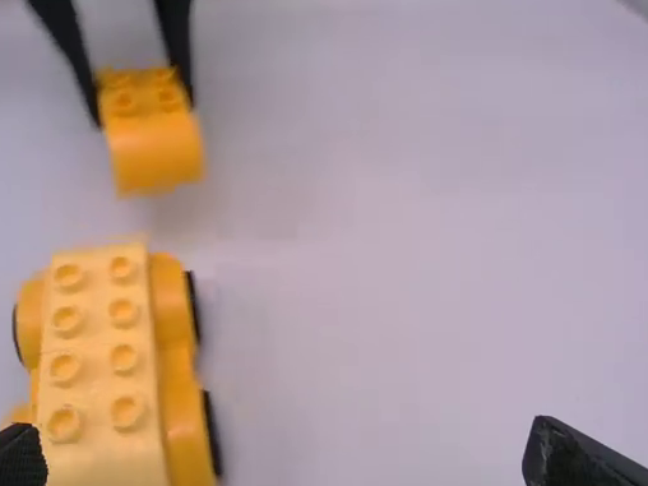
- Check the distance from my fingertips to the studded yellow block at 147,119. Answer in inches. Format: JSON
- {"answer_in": 5.2}
